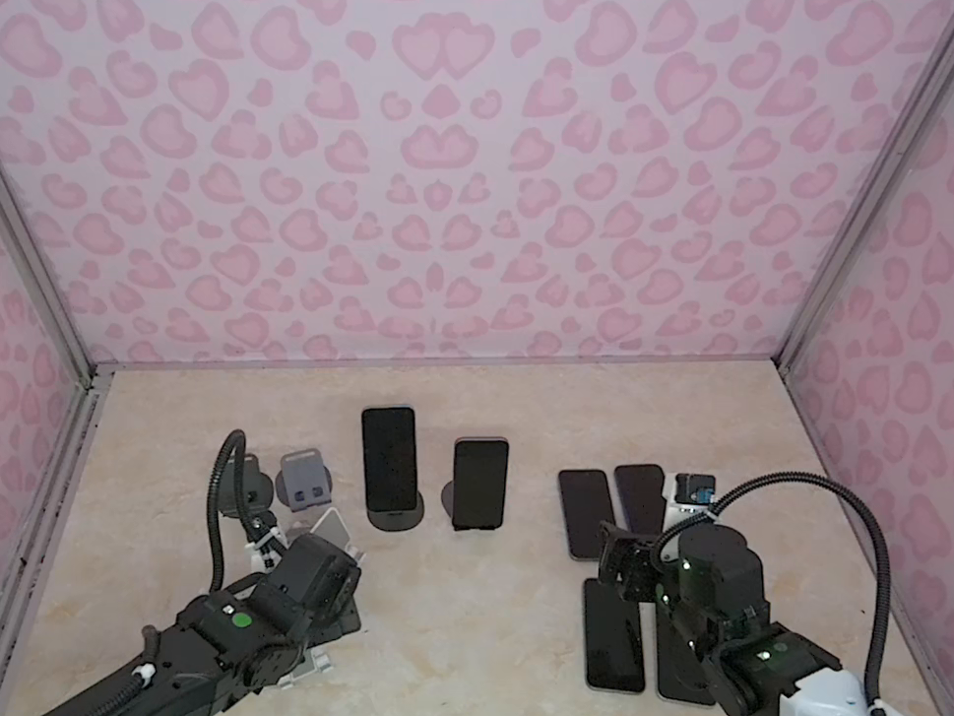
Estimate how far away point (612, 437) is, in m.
1.141
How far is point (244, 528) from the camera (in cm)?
72.9
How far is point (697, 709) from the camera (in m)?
0.872
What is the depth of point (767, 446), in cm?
112.8
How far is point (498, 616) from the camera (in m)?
0.953
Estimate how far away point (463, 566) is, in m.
0.995
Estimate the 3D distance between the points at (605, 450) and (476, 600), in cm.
32.5
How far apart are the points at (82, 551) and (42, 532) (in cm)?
8.7
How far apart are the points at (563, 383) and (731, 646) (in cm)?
62.2
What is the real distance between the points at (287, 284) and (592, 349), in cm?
52.2
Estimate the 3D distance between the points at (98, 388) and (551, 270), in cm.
76.2
